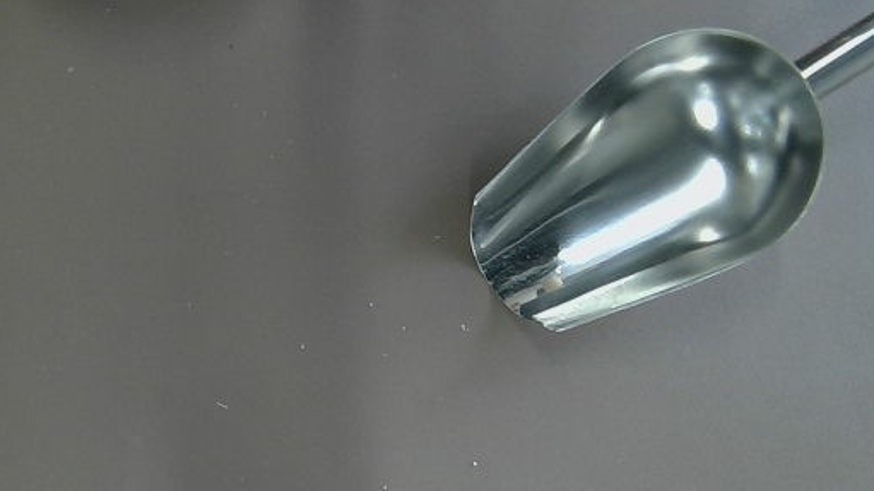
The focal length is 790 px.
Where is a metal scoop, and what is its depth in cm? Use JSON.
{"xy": [683, 163], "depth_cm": 33.1}
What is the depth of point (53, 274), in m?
0.375
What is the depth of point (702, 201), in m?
0.331
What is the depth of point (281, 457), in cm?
36.8
